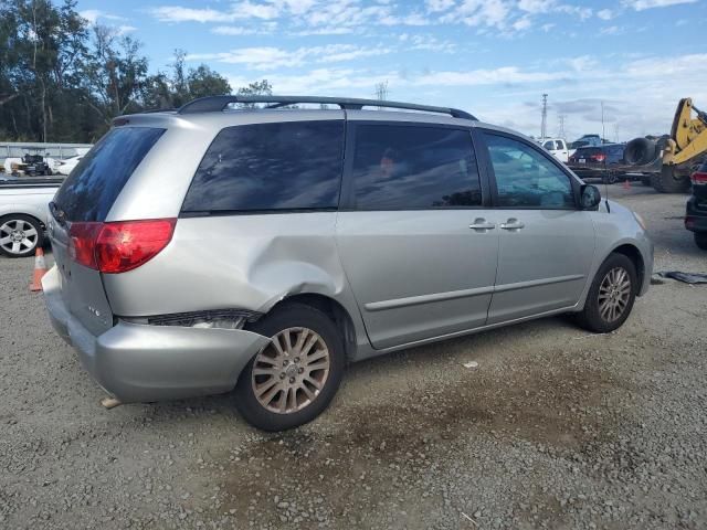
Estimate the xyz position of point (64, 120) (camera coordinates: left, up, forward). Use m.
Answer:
(29.96, 14.95, 58.31)

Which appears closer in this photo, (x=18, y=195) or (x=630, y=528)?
(x=630, y=528)

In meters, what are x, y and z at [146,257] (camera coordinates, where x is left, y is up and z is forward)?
(0.99, 0.03, 2.69)

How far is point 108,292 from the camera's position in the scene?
272 centimetres

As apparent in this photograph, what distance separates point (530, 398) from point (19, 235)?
748 centimetres

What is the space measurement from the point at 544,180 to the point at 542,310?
1029 millimetres

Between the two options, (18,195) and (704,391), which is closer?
(704,391)

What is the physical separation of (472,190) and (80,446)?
2.88 m

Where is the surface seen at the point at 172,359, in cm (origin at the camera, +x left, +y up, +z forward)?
(89, -47, 278)

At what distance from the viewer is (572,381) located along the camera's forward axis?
3.98 m

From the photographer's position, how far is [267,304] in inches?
116

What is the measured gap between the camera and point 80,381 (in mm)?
3879

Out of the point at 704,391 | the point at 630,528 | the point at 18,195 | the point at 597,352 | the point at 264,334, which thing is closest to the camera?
the point at 630,528

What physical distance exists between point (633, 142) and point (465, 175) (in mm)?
18729

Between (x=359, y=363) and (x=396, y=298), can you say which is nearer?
(x=396, y=298)

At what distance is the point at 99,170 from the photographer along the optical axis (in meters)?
3.12

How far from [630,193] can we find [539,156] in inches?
656

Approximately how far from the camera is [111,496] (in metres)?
2.67

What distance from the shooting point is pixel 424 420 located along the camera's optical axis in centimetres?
341

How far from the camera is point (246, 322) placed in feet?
9.71

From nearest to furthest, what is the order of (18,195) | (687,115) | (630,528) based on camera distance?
(630,528) → (18,195) → (687,115)

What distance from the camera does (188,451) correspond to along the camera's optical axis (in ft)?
10.1

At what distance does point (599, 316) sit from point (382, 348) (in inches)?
90.0
